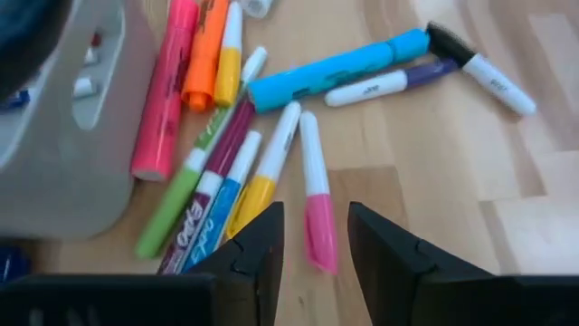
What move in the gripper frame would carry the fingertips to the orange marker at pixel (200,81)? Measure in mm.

The TCP reaches the orange marker at pixel (200,81) after a tool-frame translation of 61 mm left, 44 mm up and 73 mm forward.

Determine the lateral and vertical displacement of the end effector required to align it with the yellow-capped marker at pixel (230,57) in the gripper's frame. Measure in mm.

It's 46 mm left and 57 mm up.

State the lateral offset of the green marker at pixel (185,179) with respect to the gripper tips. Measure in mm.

From here, 64 mm left.

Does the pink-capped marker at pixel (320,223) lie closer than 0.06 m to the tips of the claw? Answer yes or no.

Yes.

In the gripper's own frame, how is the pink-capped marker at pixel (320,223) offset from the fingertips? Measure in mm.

Move 4 mm right, 21 mm down and 31 mm forward.

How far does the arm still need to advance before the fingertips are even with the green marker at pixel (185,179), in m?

The green marker at pixel (185,179): 0.042 m.

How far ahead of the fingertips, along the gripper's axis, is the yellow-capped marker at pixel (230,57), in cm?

The yellow-capped marker at pixel (230,57): 8.6 cm.

